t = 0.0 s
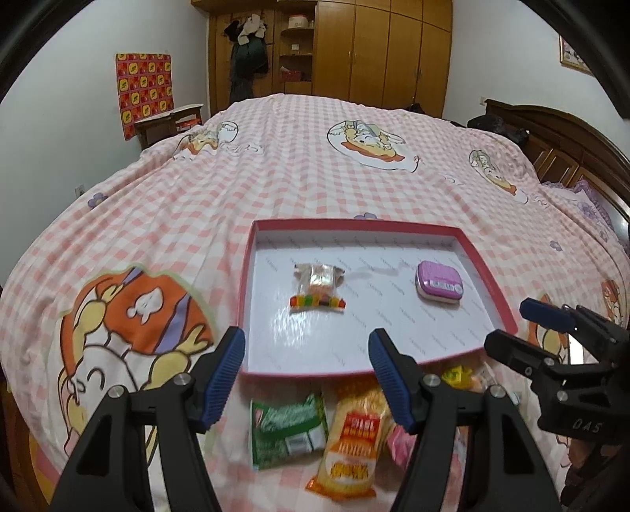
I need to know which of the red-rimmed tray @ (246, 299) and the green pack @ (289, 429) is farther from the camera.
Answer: The red-rimmed tray
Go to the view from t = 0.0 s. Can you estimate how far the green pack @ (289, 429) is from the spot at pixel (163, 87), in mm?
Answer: 2717 millimetres
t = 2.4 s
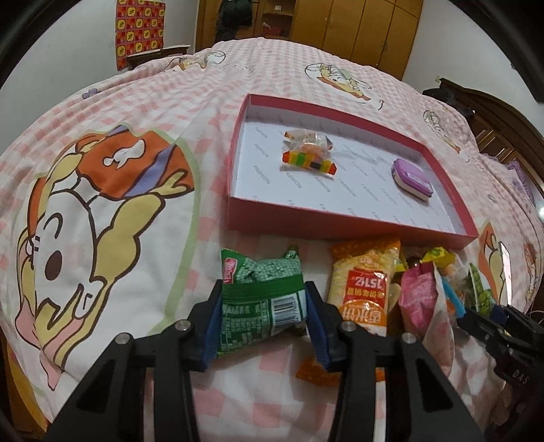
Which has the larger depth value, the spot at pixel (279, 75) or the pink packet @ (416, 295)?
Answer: The spot at pixel (279, 75)
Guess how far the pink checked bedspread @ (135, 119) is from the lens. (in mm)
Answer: 187 millimetres
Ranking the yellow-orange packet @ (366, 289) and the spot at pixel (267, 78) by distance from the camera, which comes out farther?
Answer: The spot at pixel (267, 78)
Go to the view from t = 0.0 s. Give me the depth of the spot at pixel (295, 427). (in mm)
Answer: 135 millimetres
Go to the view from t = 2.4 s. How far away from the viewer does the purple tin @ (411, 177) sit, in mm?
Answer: 187 millimetres
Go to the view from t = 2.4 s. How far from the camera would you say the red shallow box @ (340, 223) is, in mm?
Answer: 123 millimetres
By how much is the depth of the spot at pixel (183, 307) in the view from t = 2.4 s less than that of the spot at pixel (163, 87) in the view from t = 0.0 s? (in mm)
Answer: 1431 millimetres
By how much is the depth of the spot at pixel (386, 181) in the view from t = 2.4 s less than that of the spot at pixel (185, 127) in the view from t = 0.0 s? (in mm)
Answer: 1458 millimetres
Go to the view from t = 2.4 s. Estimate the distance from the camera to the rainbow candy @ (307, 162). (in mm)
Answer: 176 millimetres
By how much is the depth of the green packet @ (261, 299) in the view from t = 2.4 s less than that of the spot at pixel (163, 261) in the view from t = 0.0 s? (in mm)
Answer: 152 millimetres
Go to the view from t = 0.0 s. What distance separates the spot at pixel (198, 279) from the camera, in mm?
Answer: 222 millimetres
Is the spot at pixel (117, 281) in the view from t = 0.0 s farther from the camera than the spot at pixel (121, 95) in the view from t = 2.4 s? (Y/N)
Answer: N
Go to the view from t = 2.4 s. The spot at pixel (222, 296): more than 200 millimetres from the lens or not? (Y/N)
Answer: N
